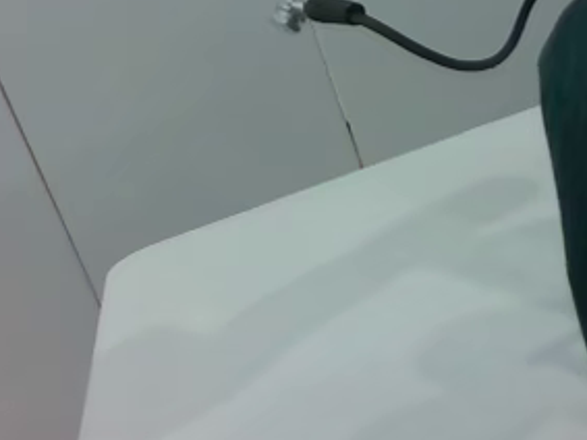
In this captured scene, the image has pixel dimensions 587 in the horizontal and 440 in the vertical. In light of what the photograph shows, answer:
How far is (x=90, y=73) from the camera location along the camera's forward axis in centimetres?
157.7

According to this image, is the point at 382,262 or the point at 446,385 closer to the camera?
the point at 446,385

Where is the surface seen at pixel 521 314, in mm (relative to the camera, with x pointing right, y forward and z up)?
(96, 528, -40)

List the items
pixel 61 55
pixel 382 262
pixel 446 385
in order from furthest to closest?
pixel 61 55 > pixel 382 262 > pixel 446 385

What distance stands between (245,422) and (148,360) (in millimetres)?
103

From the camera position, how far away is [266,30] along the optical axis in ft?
5.113

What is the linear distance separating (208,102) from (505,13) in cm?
38.8

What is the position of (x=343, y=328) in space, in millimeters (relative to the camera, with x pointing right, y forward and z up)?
(22, 568, -49)

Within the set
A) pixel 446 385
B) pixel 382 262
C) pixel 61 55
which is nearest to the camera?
pixel 446 385

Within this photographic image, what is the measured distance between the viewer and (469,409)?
1.543ft

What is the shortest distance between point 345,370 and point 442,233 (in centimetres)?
12.8

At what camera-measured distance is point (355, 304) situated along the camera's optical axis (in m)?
0.590

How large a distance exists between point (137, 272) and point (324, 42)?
0.887m

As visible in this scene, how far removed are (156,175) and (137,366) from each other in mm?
1028

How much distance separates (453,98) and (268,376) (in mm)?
1072

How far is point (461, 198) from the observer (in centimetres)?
66.9

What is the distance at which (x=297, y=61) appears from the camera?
5.151 ft

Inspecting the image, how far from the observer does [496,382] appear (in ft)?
1.581

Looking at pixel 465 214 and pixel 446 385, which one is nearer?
pixel 446 385

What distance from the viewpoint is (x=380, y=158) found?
161.2cm

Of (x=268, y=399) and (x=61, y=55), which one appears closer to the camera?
(x=268, y=399)

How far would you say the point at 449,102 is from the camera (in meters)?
1.580

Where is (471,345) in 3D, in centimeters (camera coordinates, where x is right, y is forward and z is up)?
(7.4, 51.6, -5.2)
